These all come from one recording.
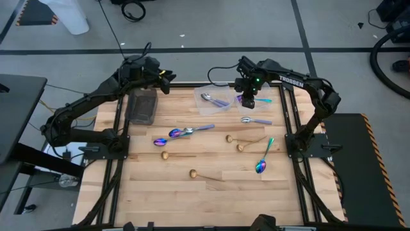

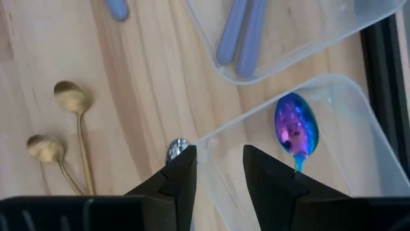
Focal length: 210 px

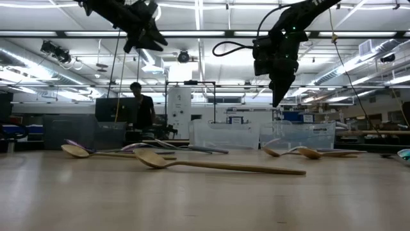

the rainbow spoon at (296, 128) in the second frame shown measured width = 0.04 metres
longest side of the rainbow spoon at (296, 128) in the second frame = 0.06 metres
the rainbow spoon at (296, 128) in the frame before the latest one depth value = 0.21 metres
